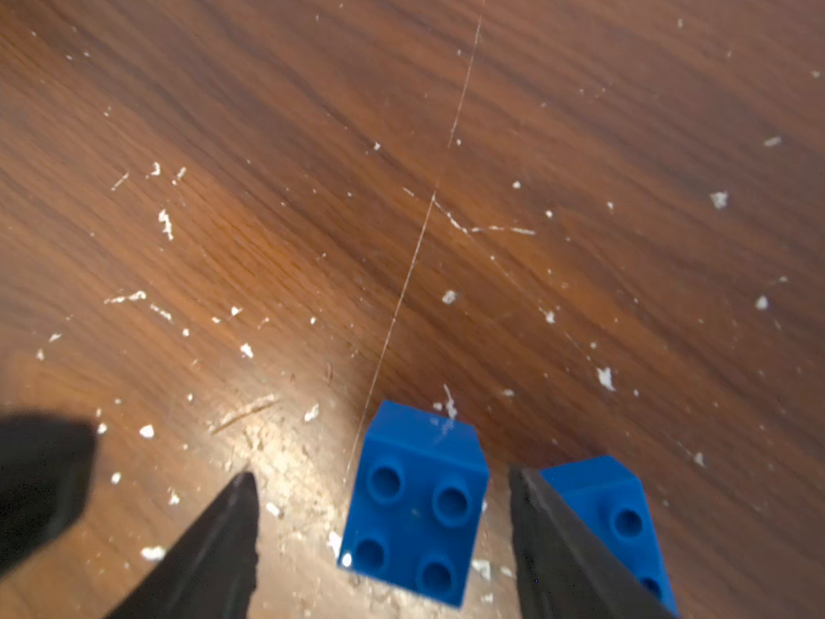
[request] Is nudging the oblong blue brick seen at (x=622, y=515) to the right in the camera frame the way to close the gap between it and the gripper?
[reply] No
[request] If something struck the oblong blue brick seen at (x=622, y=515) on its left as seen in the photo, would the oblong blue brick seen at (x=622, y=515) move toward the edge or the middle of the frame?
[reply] The edge
